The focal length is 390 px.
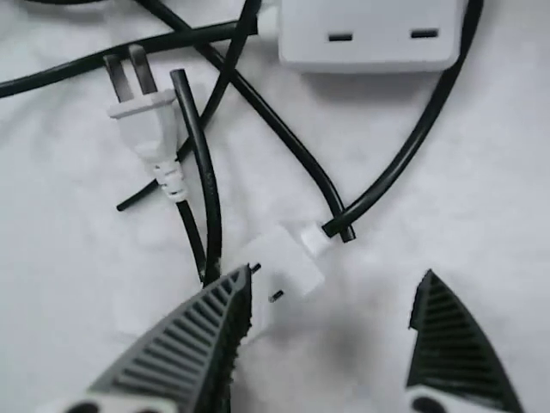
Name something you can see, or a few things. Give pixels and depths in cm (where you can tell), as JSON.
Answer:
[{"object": "socket block", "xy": [369, 39], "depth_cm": 10.9}, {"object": "black cord", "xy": [210, 185]}, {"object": "plug", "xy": [284, 268], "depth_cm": 13.7}]

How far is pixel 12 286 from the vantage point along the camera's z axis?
0.201m

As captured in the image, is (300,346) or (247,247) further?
(300,346)

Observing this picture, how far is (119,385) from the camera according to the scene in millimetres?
81

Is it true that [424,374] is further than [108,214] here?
No

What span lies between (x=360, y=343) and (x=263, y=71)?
0.114m

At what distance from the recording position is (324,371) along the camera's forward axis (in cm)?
17.0

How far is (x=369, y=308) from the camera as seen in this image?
0.507ft

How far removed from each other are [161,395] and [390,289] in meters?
0.098

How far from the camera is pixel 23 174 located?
6.90 inches

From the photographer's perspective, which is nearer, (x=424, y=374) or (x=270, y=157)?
(x=424, y=374)

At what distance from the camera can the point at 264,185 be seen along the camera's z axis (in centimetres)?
14.8

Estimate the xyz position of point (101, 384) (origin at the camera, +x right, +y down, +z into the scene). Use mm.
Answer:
(-37, 37, 82)

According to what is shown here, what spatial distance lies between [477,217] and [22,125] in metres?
0.184

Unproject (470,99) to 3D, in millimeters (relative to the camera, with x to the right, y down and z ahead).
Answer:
(61, -34, 122)

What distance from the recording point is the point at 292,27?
0.374ft

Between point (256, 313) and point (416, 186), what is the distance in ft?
0.241

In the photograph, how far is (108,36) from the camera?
14.4cm
